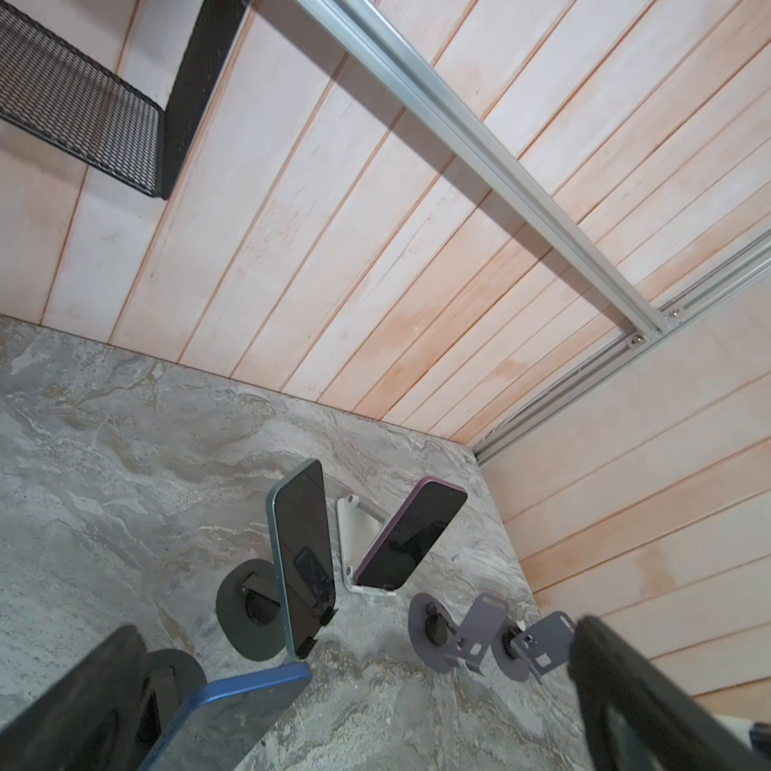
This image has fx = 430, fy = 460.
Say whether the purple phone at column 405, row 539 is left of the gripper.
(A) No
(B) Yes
(A) No
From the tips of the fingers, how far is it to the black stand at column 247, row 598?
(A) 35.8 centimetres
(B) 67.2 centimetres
(A) 35.8 centimetres
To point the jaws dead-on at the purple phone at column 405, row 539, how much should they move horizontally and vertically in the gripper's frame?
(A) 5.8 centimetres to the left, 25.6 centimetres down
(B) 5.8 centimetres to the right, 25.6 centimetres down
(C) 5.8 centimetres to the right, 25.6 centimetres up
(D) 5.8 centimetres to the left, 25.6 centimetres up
(B) 5.8 centimetres to the right, 25.6 centimetres down
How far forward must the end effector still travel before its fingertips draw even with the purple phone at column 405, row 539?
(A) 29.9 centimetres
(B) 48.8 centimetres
(A) 29.9 centimetres
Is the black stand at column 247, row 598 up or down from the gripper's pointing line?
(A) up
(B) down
(B) down
